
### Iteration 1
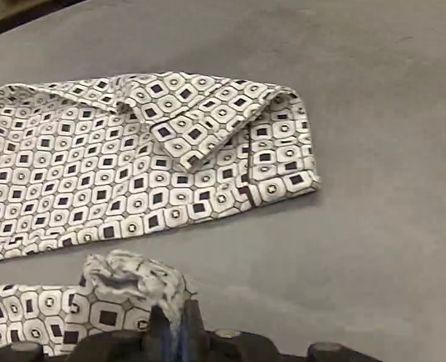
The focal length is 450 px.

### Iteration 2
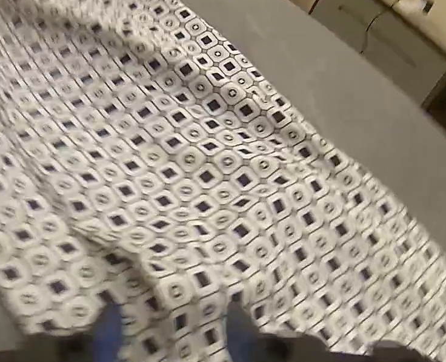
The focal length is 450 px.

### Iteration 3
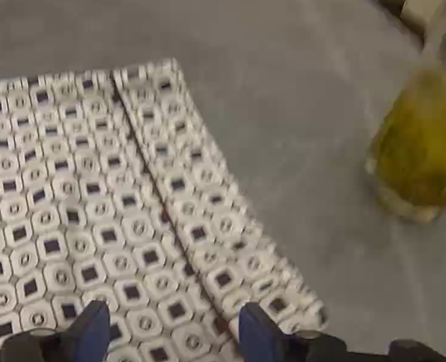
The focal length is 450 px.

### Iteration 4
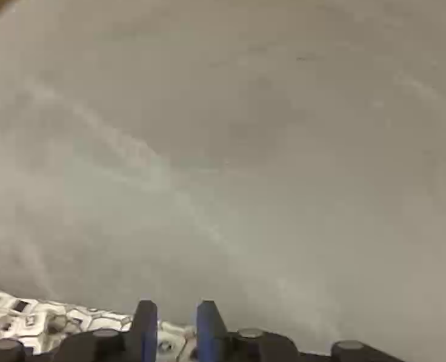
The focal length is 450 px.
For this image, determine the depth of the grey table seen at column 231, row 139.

269 millimetres.

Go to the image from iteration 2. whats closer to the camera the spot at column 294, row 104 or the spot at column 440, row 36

The spot at column 294, row 104.

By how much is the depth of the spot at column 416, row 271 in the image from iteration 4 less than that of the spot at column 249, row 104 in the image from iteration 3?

63 millimetres.

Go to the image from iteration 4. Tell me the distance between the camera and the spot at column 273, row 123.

272 millimetres.

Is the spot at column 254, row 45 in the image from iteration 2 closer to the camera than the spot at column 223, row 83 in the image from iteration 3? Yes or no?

No.

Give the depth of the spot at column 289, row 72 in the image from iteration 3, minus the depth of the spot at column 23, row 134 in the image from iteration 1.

-49 millimetres.

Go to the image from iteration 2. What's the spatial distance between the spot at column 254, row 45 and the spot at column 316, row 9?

1487 millimetres.

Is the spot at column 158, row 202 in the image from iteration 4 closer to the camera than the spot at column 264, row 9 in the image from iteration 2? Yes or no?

Yes.

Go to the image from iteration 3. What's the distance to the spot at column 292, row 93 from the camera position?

271 millimetres.

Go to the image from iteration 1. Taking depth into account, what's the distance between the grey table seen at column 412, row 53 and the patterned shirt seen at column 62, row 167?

274 millimetres.

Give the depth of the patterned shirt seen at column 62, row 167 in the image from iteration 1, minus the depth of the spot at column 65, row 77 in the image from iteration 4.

-53 millimetres.

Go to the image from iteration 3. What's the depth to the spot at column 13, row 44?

247 millimetres.

